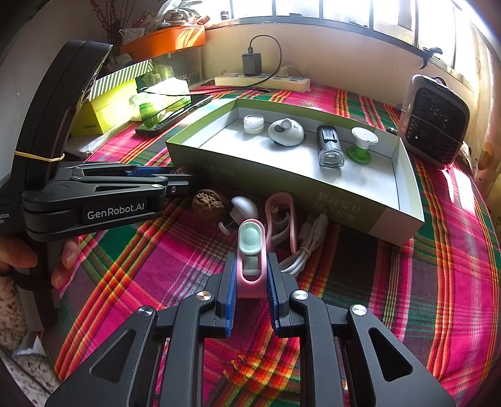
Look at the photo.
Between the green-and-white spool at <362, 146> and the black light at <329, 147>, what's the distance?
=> Approximately 0.046 m
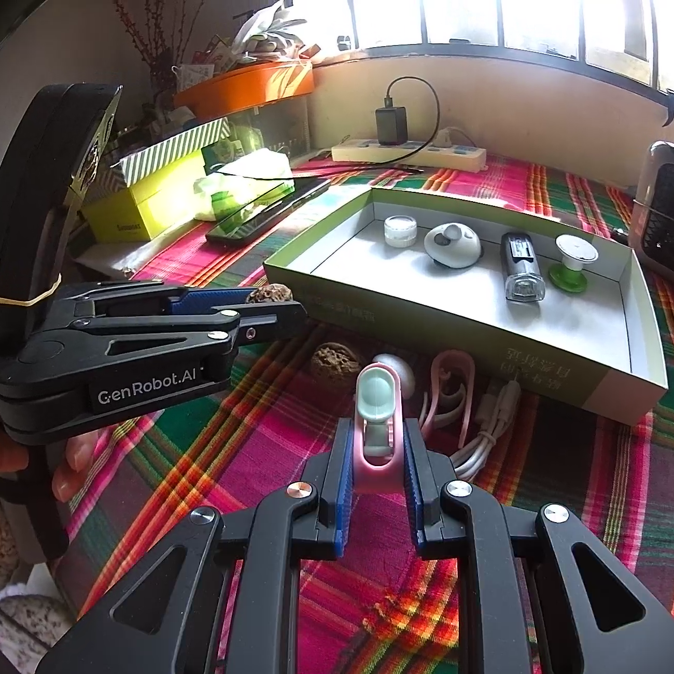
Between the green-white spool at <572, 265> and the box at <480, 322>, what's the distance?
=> Approximately 0.118 m
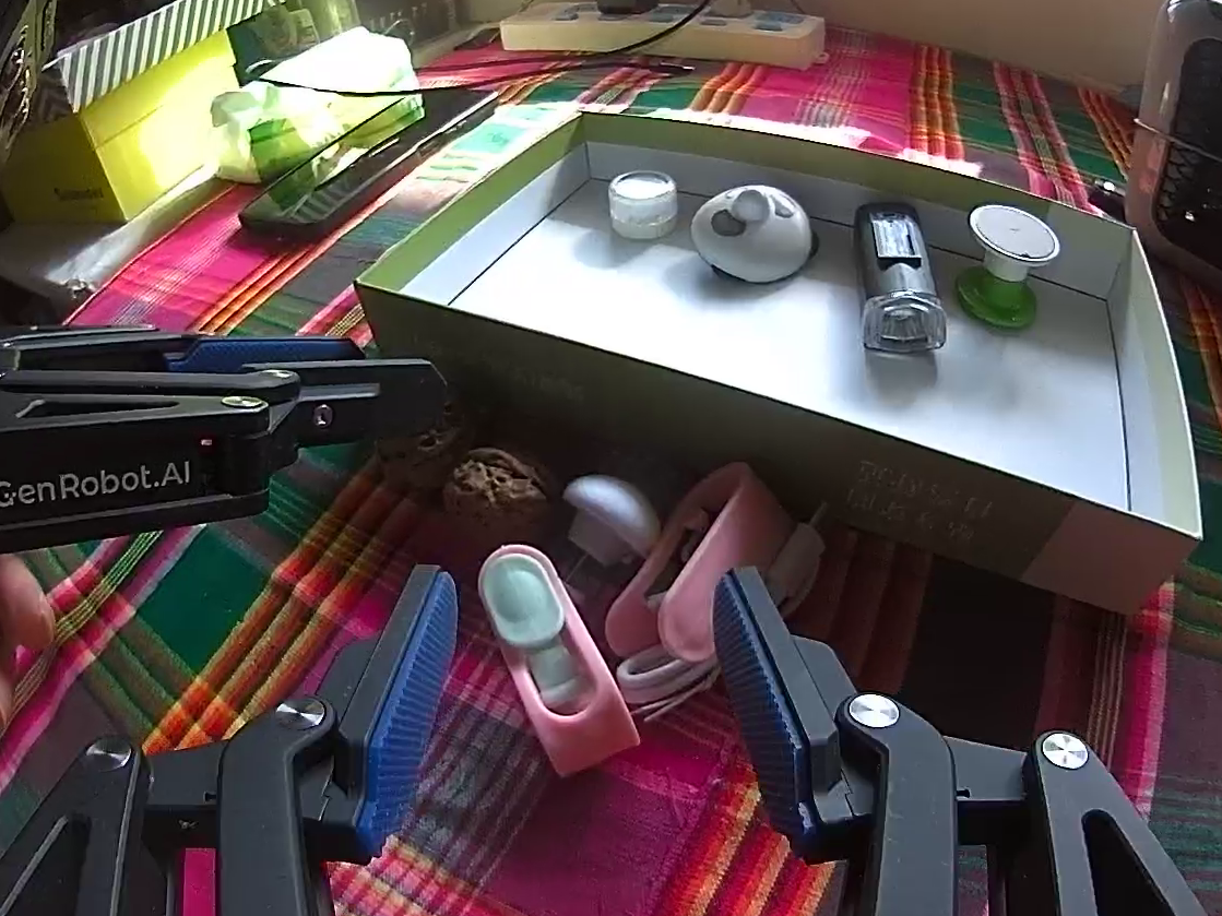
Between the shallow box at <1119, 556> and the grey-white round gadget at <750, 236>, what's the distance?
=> Approximately 0.159 m
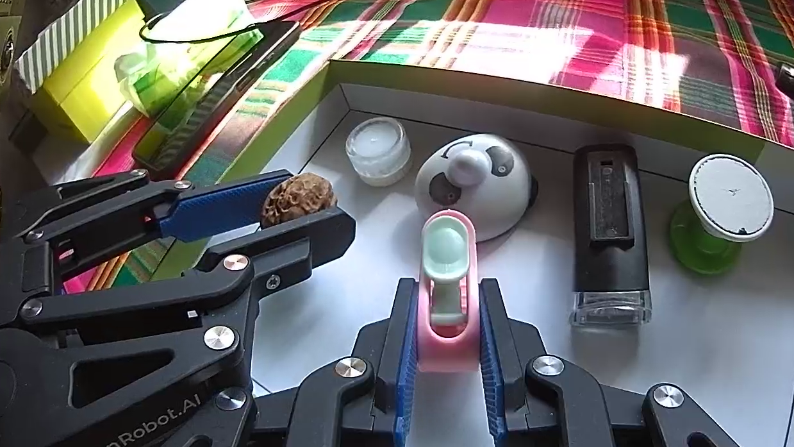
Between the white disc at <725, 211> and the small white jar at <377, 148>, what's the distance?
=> Approximately 0.136 m
